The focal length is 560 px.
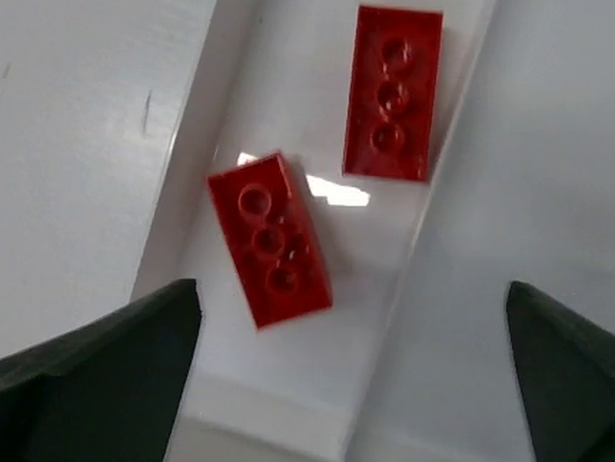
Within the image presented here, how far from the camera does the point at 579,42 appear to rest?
21.4 centimetres

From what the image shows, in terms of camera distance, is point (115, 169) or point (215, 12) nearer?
point (215, 12)

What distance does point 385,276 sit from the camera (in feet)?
0.773

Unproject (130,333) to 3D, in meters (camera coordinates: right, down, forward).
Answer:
(-0.034, 0.020, 0.112)

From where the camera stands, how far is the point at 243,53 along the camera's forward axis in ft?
0.774

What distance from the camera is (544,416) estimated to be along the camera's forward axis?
0.112m

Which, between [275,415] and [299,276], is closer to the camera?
[299,276]

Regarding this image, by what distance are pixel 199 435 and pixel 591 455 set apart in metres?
0.193

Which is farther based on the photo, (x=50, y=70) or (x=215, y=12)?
(x=50, y=70)

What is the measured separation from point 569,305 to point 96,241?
0.205 metres

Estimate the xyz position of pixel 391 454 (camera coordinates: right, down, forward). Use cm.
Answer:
(3.6, 9.6, 24.0)

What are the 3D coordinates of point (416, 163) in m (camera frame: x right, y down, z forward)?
(0.042, -0.026, 0.211)

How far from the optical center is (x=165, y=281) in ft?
0.790

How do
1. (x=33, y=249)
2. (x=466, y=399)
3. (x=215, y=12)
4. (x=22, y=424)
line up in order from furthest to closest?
(x=33, y=249) → (x=466, y=399) → (x=215, y=12) → (x=22, y=424)

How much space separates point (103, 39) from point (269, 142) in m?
0.083

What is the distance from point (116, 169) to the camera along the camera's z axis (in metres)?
0.251

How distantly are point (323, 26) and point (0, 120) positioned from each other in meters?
0.146

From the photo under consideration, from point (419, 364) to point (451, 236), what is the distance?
0.183 feet

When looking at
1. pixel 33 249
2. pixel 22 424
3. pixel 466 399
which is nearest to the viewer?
pixel 22 424

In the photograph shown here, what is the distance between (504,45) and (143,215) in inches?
6.59

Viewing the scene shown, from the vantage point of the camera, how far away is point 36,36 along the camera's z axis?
0.823 ft

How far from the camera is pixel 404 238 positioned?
0.765ft

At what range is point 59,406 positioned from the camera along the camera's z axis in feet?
0.292
